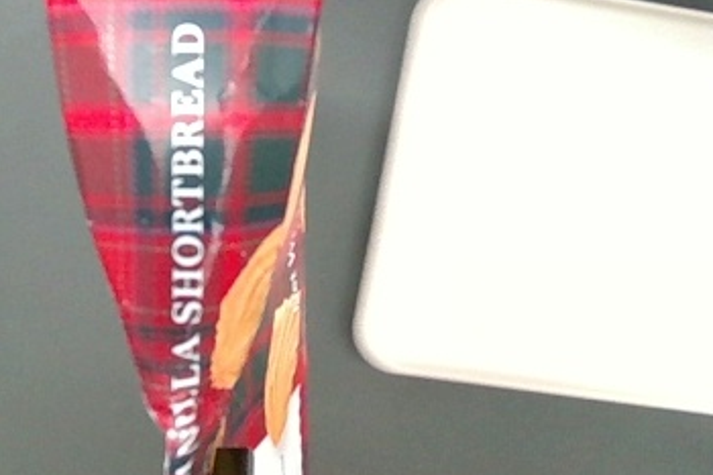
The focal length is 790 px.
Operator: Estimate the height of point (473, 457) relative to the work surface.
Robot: 0 millimeters
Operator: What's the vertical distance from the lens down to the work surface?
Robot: 512 millimeters
